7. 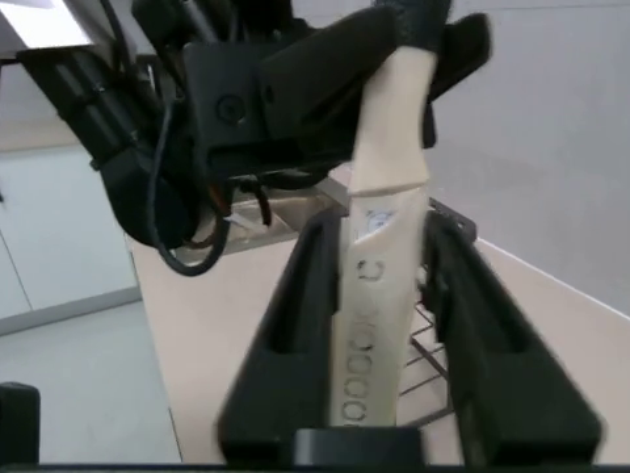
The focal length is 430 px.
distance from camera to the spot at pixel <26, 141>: 159 centimeters.
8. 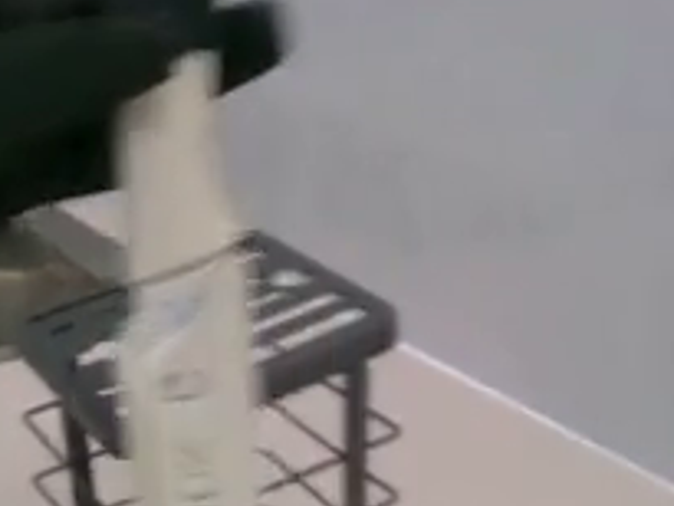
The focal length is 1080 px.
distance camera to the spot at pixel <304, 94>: 96 centimeters.
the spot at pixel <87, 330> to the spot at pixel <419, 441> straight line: 34 centimeters.
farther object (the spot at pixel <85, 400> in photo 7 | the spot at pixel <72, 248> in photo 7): The spot at pixel <72, 248> in photo 7.
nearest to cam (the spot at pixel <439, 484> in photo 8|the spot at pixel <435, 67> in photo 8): The spot at pixel <439, 484> in photo 8.
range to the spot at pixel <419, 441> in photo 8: 70 centimeters.
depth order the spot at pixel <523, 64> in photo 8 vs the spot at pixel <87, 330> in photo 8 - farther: The spot at pixel <523, 64> in photo 8.
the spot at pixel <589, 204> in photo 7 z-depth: 58 centimeters.
